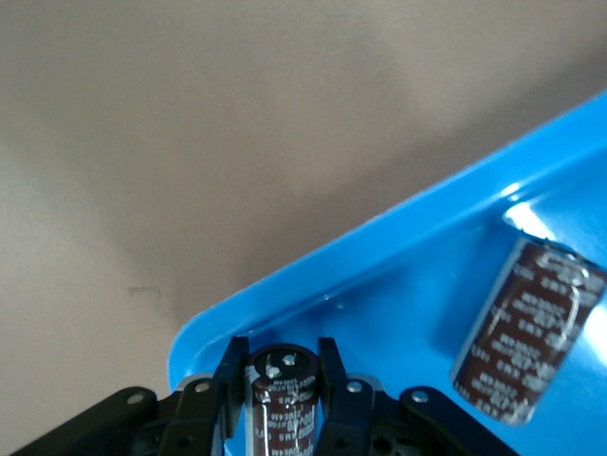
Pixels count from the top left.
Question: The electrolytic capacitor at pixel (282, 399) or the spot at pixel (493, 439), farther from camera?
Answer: The electrolytic capacitor at pixel (282, 399).

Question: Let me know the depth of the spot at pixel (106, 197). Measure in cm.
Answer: 18.4 centimeters.

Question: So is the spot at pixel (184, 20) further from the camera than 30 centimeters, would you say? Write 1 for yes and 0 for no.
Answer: 0

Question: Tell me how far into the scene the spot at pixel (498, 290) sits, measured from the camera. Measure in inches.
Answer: 4.8 inches.

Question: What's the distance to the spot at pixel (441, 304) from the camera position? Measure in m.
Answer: 0.146 meters.

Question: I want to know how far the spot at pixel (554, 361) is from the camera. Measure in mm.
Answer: 114 millimeters.

